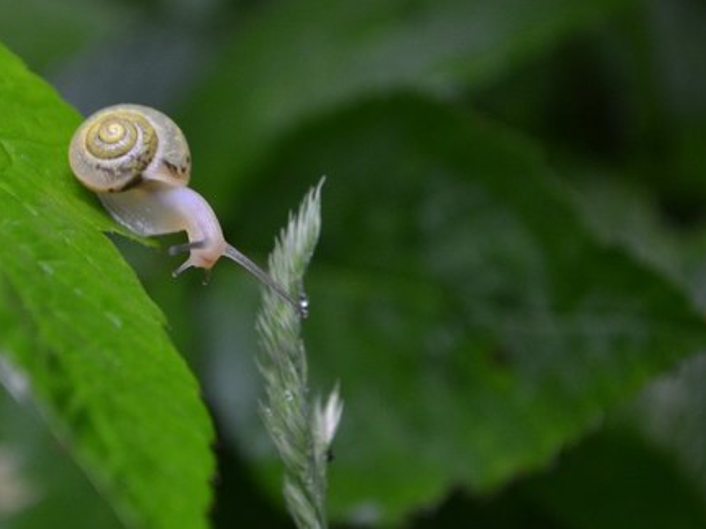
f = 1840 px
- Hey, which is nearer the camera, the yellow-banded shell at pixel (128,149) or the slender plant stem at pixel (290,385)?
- The slender plant stem.
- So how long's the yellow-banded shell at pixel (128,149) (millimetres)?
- About 14 mm, I think.
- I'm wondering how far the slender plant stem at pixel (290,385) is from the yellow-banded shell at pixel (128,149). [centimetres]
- They're about 4.7 cm apart.
